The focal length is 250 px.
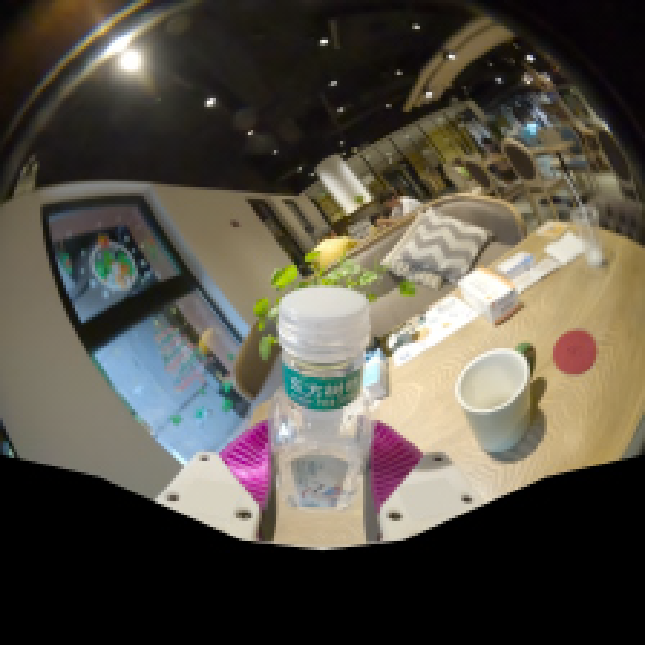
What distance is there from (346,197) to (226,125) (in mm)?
3049

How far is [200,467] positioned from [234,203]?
11.497 feet

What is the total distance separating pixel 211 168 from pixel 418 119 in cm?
499.3

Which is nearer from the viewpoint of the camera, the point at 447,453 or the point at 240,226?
the point at 447,453

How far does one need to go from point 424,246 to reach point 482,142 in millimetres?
3601

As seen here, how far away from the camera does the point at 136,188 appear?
137.7cm

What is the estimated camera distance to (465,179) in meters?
2.80

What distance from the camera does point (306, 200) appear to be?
559.5 cm

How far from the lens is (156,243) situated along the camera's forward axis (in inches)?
58.95

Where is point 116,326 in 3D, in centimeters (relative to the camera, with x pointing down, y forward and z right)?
(2.7, 96.3, -106.4)

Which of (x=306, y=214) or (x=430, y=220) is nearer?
(x=430, y=220)

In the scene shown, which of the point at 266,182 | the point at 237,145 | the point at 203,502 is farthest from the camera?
the point at 266,182

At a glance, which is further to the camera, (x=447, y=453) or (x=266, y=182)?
(x=266, y=182)

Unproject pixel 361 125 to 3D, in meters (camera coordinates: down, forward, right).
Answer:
(-4.542, 4.433, 0.889)

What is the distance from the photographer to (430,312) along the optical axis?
0.60m

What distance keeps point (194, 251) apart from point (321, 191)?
184.86 inches

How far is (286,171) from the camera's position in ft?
14.75

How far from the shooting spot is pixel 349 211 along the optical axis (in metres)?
4.80

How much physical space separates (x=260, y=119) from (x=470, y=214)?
304.0cm

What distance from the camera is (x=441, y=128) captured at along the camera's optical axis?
171.64 inches

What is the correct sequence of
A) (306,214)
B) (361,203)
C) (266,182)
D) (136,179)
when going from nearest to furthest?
(136,179) < (266,182) < (361,203) < (306,214)

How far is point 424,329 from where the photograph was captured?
21.70 inches

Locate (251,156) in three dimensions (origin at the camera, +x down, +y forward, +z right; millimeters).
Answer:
(-2627, 3267, -1132)
